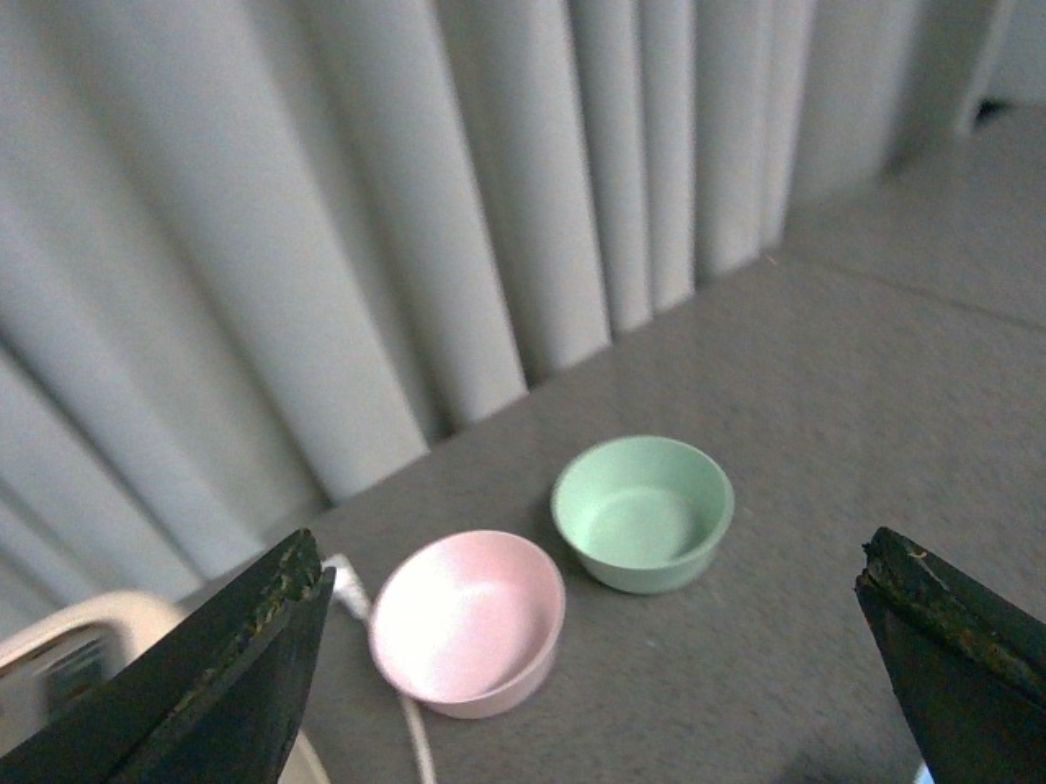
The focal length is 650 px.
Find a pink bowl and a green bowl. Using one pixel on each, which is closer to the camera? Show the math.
Pink bowl: at (466, 619), depth ≈ 44.0 cm
Green bowl: at (641, 502), depth ≈ 49.8 cm
Compare the depths: 44.0 < 49.8
Closer: pink bowl
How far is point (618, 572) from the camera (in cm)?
40.5
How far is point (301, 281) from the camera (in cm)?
43.9
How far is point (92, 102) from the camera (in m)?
0.362
